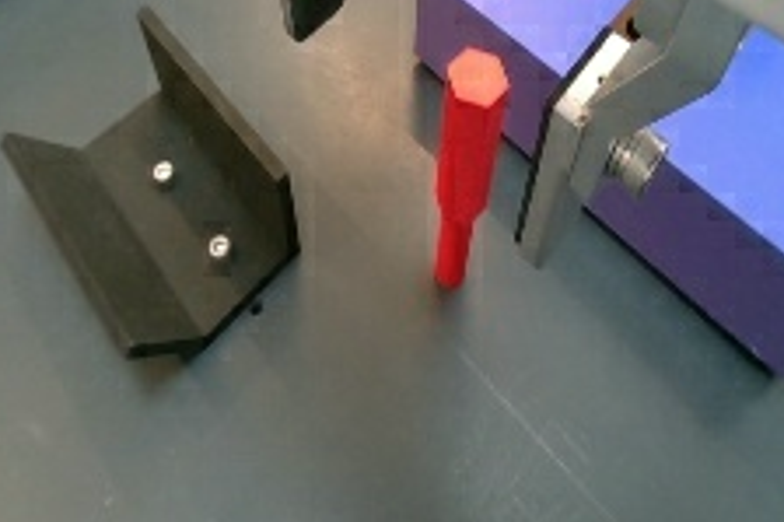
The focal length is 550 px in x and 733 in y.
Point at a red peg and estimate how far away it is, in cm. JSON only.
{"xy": [474, 103], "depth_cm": 18.7}
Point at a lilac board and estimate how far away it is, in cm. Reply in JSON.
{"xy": [747, 208], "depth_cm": 22.5}
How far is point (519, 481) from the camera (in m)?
0.23
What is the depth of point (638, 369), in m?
0.25
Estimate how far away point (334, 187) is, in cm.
29.5
